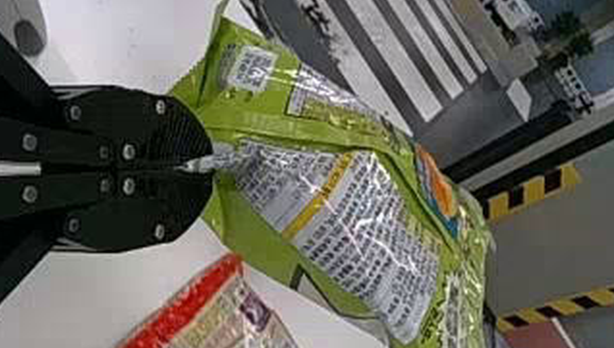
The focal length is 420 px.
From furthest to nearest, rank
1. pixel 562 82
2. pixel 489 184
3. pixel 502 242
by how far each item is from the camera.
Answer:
pixel 562 82
pixel 502 242
pixel 489 184

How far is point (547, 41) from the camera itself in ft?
38.525

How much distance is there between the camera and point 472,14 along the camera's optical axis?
670.7 centimetres

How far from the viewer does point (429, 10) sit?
15.548 ft

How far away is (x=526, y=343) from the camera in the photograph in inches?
97.36

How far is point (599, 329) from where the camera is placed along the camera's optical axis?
367.6cm

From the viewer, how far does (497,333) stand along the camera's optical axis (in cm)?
217.3

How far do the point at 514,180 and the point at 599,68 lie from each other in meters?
13.204

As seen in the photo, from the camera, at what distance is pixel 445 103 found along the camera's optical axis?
11.608 feet

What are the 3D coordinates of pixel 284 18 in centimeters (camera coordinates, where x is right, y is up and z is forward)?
(-11.6, 84.0, 226.3)

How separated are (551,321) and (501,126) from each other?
2427 mm

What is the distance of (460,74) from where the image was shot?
4.395m

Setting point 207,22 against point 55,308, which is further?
point 207,22

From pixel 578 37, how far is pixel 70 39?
1407.1 cm

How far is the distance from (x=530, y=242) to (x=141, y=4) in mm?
2133

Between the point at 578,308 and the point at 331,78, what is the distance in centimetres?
175.5

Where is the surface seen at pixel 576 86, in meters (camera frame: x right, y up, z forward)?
(7.803, 2.550, 11.430)

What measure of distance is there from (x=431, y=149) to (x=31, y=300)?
280.4cm

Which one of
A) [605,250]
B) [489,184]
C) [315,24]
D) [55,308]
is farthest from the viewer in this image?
[315,24]

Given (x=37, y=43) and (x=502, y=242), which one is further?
(x=502, y=242)

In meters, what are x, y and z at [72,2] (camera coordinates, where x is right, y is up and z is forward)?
(-0.212, 0.156, 0.395)

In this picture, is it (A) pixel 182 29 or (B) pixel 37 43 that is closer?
(B) pixel 37 43

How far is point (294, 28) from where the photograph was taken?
7.476 ft
